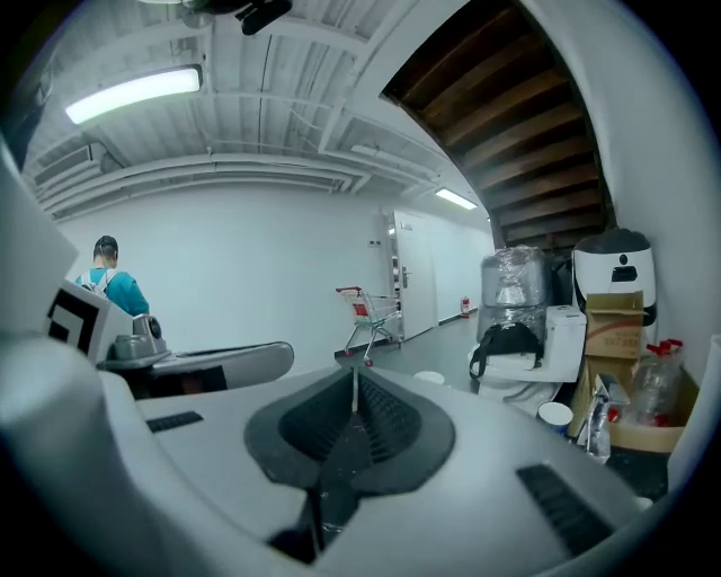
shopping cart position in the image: column 366, row 307
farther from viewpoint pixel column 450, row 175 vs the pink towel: No pink towel in this image.
